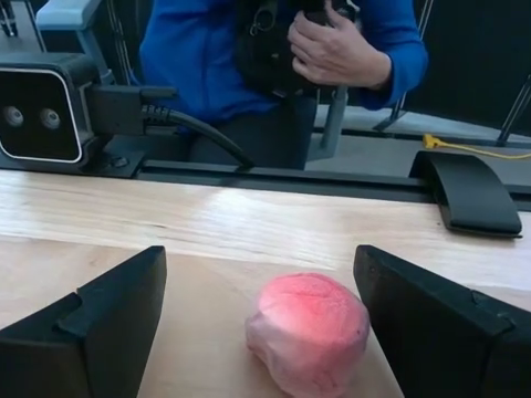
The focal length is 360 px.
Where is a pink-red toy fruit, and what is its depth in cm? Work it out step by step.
Location: (306, 331)
Edges: (257, 310), (358, 361)
Apparent size = √((358 − 257)² + (361 − 310)²) = 113 px
True size ≈ 2.6 cm
Distance from the camera = focal length × true size ÷ apparent size = 360 × 2.6 ÷ 113 = 8.3 cm
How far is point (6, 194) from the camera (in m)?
0.166
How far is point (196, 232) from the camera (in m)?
0.143
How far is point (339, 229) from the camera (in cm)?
14.2
